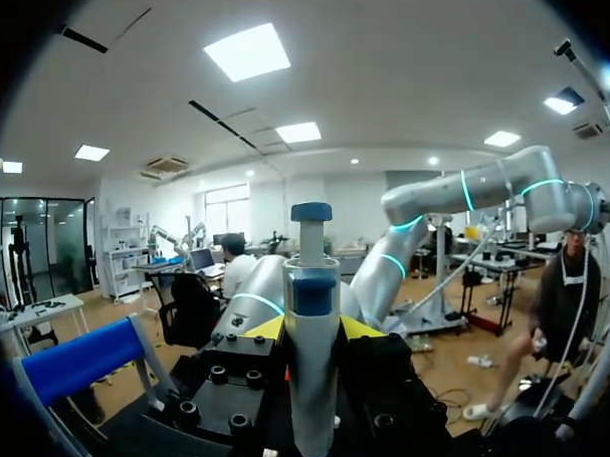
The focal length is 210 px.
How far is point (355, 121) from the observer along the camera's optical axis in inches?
107.78

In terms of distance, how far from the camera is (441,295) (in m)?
1.97

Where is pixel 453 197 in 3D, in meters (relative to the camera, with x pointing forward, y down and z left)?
(0.402, -0.076, -0.341)

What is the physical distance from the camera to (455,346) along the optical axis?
4.566 feet

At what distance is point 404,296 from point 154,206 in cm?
573.7

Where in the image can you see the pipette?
[312,318]

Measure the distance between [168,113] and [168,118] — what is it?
0.10 m

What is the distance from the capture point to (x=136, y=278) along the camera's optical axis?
3390 mm

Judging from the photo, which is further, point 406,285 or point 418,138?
point 406,285

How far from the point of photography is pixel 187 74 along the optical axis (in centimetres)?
134.2

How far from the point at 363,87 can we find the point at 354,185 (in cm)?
347.7

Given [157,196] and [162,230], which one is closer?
[162,230]

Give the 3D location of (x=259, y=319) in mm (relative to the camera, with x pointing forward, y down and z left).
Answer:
(265, 123, 62)

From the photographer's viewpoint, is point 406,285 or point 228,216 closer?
point 406,285

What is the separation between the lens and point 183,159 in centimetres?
342.1

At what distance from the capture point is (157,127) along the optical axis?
2055mm

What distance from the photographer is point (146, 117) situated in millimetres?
1746

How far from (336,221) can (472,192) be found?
4.95 m
